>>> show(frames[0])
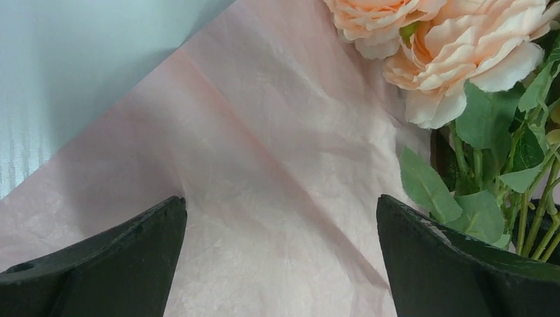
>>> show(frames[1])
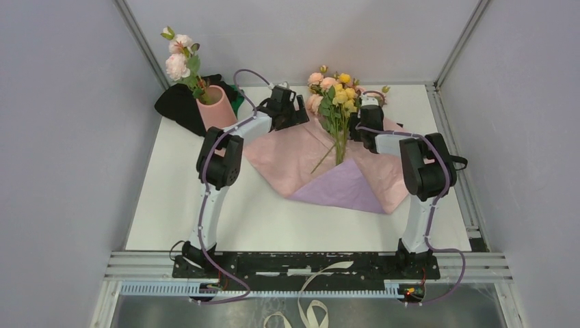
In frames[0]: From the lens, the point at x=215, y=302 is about 161 mm away.
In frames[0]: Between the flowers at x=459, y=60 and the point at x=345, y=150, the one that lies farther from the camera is the point at x=345, y=150.
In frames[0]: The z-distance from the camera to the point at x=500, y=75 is 127 mm.
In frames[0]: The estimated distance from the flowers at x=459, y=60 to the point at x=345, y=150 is 70 mm.
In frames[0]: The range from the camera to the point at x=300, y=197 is 172 mm.
